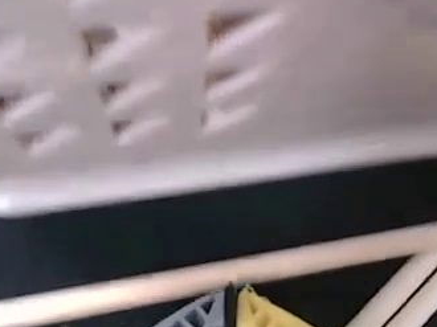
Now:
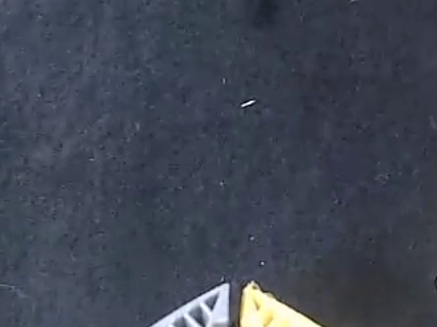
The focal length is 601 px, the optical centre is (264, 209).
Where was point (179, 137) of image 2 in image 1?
out of view
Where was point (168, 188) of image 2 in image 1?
out of view
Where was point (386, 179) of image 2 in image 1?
out of view
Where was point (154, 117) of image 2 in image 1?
out of view
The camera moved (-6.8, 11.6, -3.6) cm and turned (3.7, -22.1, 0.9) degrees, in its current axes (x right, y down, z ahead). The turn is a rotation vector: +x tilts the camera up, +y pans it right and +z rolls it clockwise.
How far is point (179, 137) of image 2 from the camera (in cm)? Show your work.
Same point in image 1: out of view, so can't triangulate
Depth ≈ 17.8 cm
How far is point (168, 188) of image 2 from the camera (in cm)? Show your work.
Same point in image 1: out of view, so can't triangulate
Depth ≈ 17.4 cm
